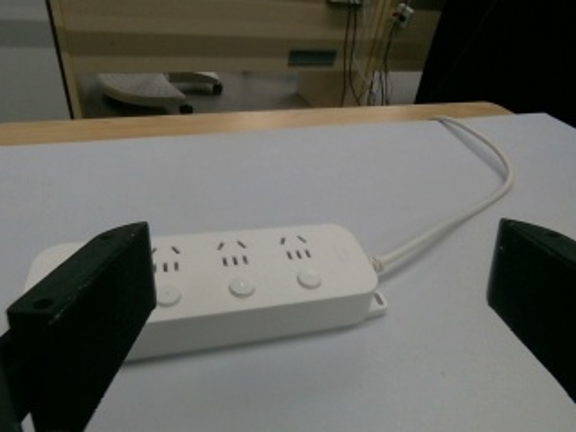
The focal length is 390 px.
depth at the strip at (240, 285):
225 millimeters
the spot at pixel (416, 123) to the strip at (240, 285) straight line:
413 millimeters
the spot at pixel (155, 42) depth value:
1294 millimeters
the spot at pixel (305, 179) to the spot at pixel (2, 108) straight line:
1258 millimeters
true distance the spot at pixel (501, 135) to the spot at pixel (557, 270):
551 millimeters
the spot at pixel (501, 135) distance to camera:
555 millimeters
